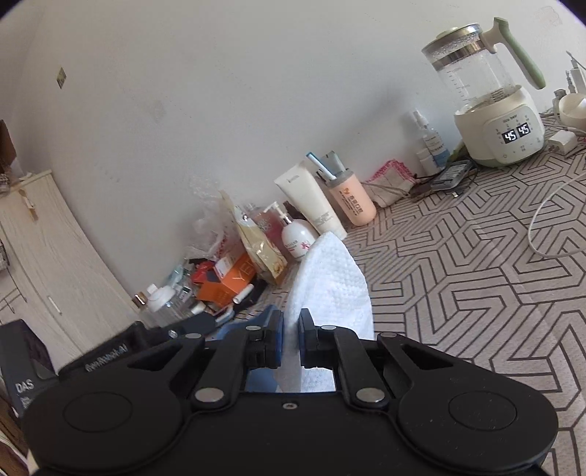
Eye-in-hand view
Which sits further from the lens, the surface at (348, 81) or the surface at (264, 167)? The surface at (264, 167)
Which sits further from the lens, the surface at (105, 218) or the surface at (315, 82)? The surface at (105, 218)
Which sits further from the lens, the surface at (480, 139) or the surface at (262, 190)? The surface at (262, 190)
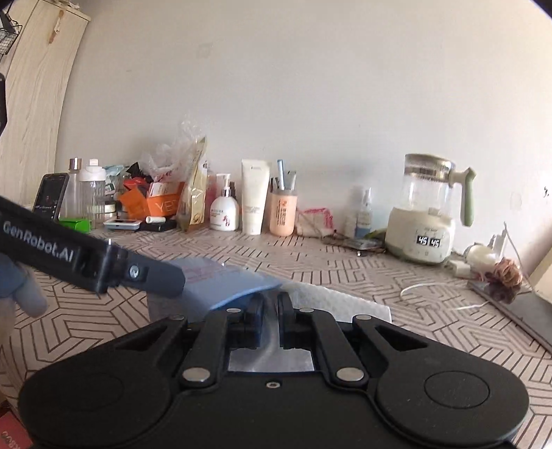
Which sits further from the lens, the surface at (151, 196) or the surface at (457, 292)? The surface at (151, 196)
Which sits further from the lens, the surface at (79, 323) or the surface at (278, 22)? The surface at (278, 22)
